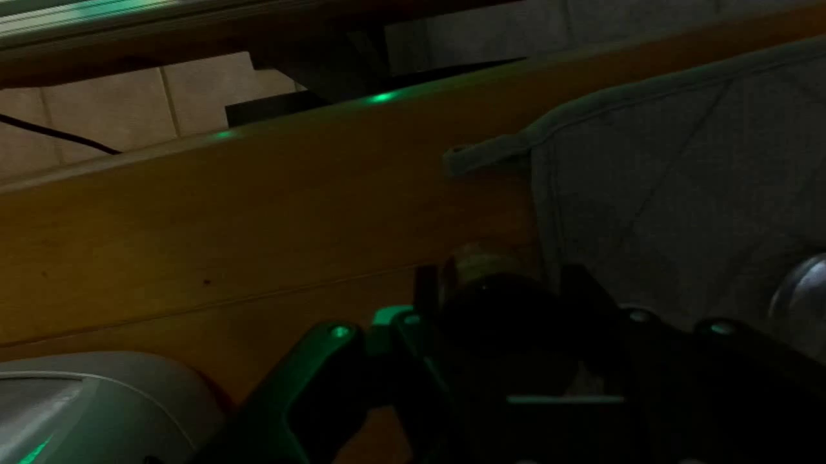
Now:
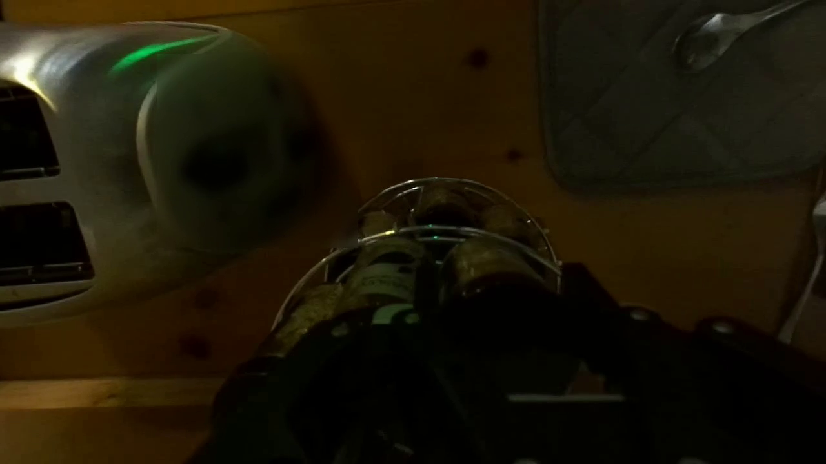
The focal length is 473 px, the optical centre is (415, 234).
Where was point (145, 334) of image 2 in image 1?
out of view
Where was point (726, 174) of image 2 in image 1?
out of view
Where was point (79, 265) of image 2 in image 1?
out of view
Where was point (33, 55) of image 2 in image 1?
out of view
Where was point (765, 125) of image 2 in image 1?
out of view
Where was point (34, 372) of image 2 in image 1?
out of view
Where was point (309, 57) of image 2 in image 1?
[234, 362]
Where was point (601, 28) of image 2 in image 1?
[646, 287]
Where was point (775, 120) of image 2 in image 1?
out of view
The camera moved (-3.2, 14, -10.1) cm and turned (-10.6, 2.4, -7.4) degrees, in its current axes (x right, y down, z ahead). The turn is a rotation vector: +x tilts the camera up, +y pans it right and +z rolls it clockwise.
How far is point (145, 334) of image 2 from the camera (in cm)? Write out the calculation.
Match in image 1: out of view, so can't triangulate
Depth ~ 44.5 cm
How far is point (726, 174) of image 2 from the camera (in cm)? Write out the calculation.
Match in image 1: out of view, so can't triangulate
Depth ~ 35.7 cm
